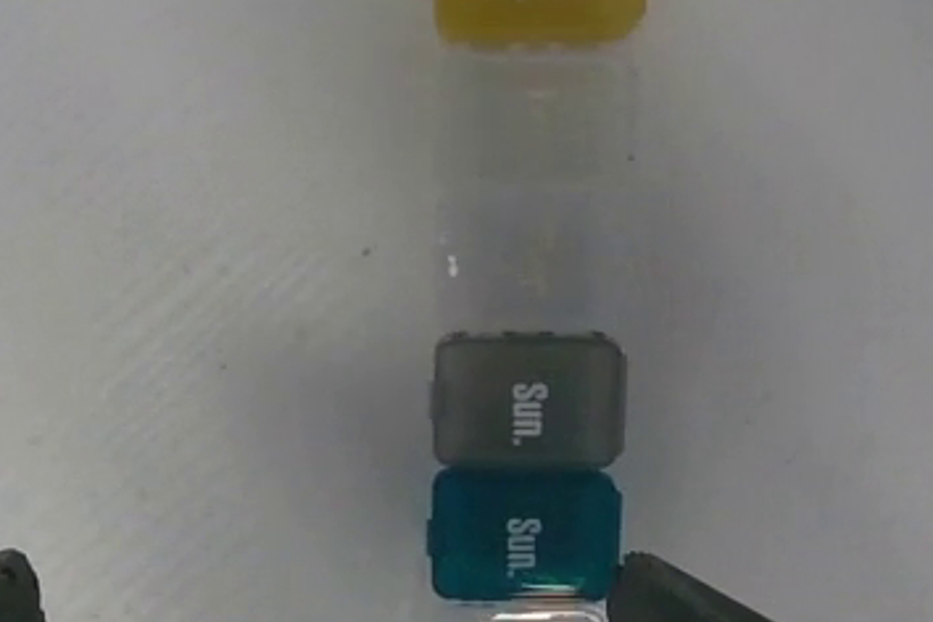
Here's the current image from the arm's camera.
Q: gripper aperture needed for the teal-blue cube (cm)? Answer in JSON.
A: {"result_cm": 2.6}
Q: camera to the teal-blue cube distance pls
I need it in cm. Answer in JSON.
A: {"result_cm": 21.6}
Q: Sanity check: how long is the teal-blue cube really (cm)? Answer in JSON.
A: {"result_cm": 4.0}
